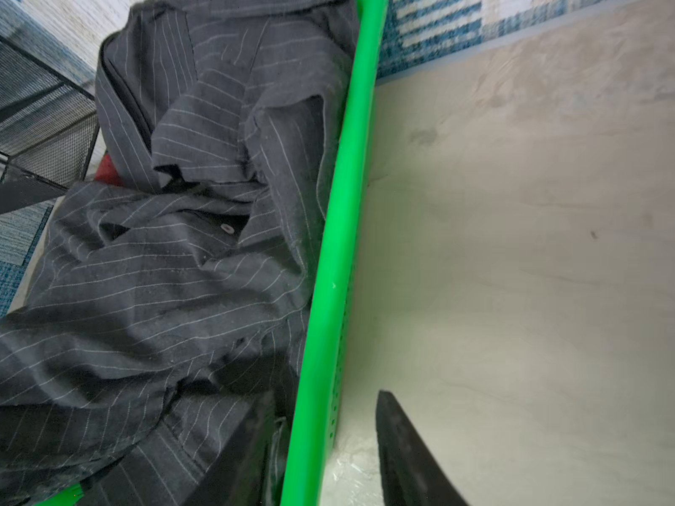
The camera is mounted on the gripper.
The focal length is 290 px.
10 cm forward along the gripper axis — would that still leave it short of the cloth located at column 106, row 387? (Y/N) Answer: N
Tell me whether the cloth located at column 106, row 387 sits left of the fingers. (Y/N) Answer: Y
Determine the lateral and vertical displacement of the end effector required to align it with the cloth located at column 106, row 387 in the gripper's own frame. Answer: left: 14.0 cm; down: 6.9 cm
